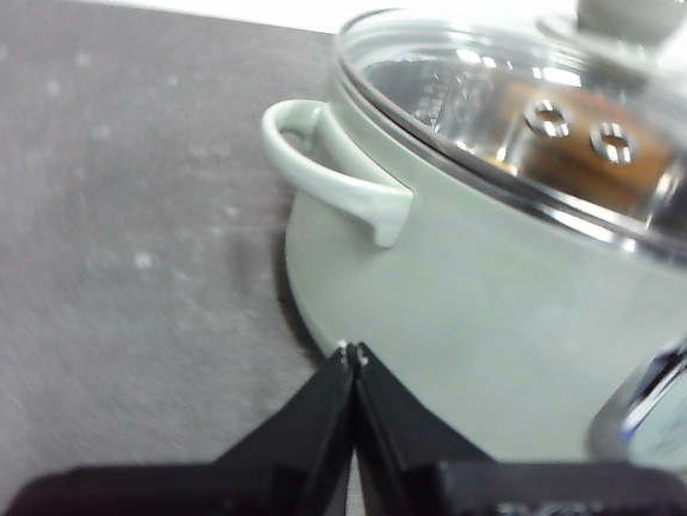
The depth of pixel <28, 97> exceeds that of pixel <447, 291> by 22.3cm.
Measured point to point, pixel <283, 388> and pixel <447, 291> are 10.7cm apart.
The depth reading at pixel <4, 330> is 25.0cm.
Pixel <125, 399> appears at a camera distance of 23.7cm.
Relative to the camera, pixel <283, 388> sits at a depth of 26.1cm.
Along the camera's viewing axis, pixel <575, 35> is 23.3cm out.
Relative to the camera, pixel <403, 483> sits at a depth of 7.1cm.
